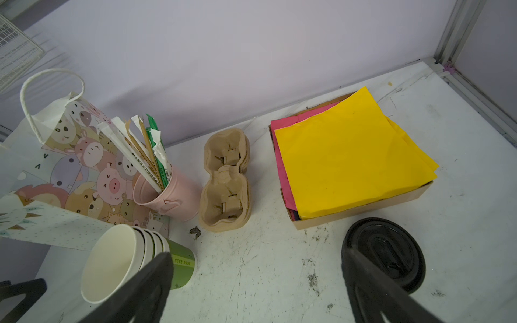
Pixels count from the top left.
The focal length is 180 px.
The horizontal direction the bag at (70, 167) must move in the image to reach the lids at (383, 254) is right.
Vertical direction of the lids at (383, 254) from the bag at (70, 167) in the frame: down
